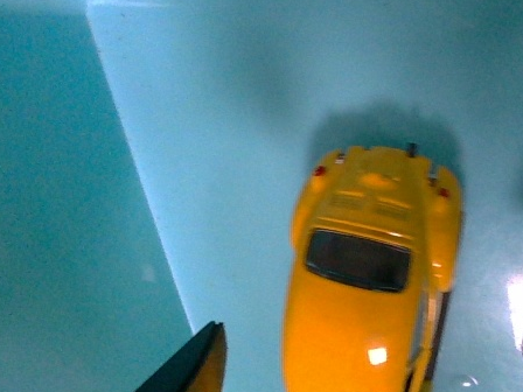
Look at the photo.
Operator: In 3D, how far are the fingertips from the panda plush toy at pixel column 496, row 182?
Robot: not found
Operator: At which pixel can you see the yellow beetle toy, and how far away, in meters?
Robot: column 370, row 296, 0.113 m
